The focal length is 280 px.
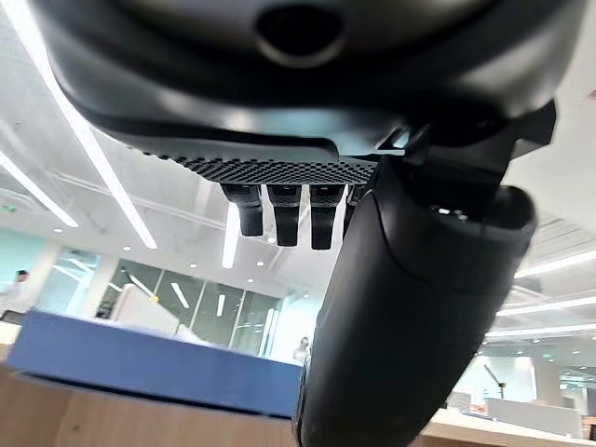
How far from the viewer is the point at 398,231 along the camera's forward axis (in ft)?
0.176

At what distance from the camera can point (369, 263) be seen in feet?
0.195

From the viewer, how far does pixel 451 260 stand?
2.04 inches

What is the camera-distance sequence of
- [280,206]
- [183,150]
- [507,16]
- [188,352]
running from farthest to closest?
[188,352] > [280,206] > [183,150] > [507,16]

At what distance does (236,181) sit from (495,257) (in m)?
0.080

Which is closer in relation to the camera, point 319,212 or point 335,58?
point 335,58

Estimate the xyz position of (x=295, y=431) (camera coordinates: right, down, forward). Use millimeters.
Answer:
(-5, 63, 90)

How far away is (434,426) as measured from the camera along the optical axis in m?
0.333

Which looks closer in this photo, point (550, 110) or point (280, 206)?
point (550, 110)

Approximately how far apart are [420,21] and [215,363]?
201 millimetres

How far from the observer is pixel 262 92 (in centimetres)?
4.8

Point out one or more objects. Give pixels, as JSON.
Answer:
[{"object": "folder", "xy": [149, 364]}]

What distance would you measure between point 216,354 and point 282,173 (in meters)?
0.150

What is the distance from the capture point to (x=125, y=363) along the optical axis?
0.557 feet

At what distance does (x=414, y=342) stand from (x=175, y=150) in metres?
0.068

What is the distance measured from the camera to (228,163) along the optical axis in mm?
80

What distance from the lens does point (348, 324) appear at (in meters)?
0.066

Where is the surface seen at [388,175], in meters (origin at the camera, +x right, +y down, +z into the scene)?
(0.015, -0.012, 0.056)
